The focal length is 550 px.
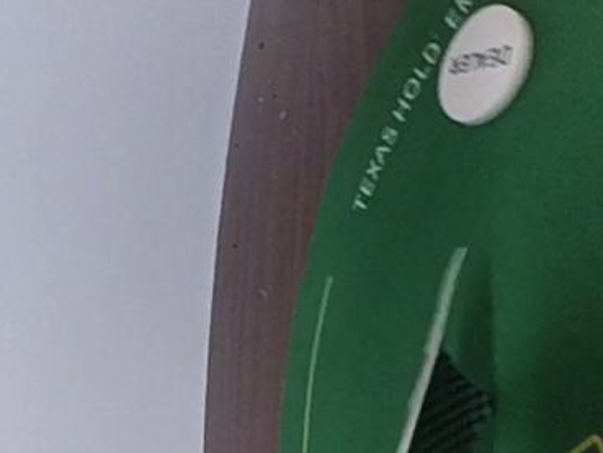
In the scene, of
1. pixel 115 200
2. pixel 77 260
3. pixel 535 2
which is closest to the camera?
pixel 535 2

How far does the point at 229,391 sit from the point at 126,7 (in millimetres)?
464

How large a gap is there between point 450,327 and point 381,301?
48mm

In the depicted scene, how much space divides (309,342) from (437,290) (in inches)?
4.25

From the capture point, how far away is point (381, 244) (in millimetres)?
232

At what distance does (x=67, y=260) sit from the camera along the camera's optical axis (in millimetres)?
474

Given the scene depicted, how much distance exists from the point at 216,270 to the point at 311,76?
0.721 feet

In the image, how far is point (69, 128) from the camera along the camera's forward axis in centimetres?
52.2

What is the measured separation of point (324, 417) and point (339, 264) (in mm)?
74

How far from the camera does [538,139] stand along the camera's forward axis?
156 mm

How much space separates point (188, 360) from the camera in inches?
19.07

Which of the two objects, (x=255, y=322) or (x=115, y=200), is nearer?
(x=255, y=322)

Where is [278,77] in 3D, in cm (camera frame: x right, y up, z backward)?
(-2.1, 12.6, -45.7)

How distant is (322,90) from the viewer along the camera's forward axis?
35.0 centimetres

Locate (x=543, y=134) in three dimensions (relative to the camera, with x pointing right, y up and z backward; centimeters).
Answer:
(7.2, 2.9, -15.4)

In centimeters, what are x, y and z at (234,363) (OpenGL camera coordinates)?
(-5.2, -10.3, -40.5)

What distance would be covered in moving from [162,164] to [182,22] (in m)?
0.200

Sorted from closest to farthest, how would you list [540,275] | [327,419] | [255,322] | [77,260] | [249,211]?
[540,275] → [327,419] → [255,322] → [249,211] → [77,260]

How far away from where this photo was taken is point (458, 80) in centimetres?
19.6

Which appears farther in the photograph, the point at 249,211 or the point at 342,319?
the point at 249,211

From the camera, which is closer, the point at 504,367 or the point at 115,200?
the point at 504,367

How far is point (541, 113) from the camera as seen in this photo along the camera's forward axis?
157 mm

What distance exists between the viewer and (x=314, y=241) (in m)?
0.302
